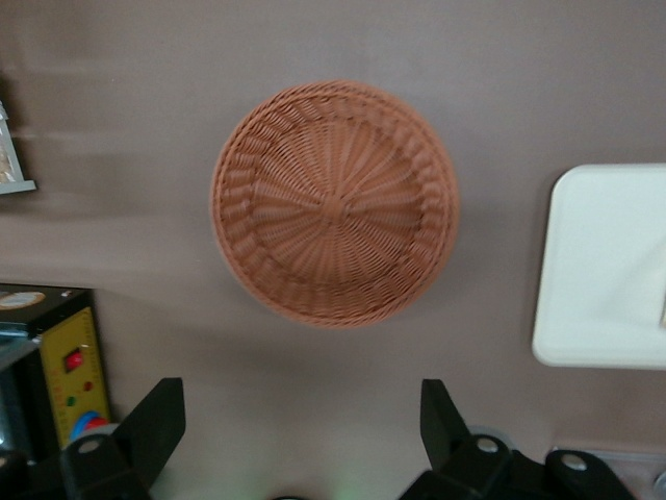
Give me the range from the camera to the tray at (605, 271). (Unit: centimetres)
51.4 centimetres
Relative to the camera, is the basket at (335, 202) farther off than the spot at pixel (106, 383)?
no
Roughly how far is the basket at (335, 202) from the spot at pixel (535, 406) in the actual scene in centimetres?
41.2 centimetres
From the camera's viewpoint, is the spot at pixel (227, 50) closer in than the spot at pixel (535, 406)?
yes
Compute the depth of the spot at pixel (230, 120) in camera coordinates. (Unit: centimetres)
50.9 centimetres
